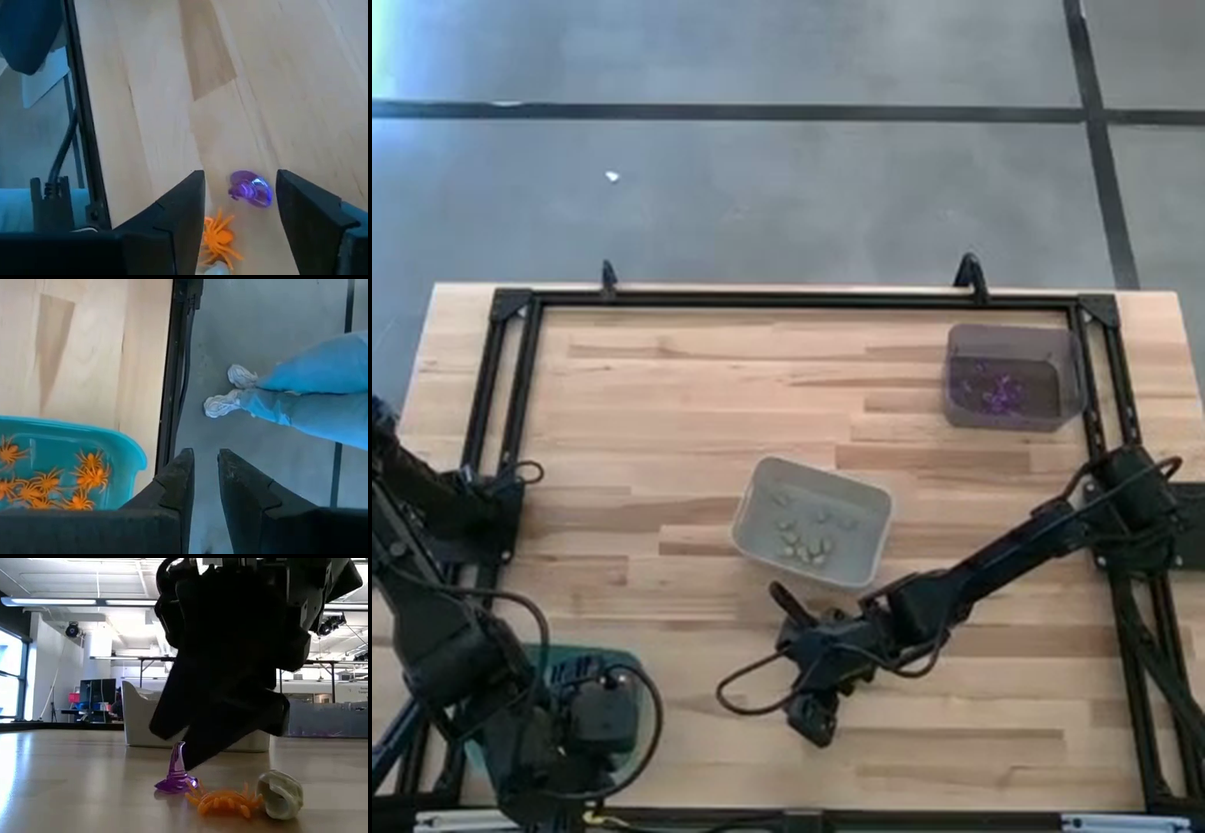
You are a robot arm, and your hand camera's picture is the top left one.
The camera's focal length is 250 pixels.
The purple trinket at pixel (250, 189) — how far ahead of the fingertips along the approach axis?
0.013 m.
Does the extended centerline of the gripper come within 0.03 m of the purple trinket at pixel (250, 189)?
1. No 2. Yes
2
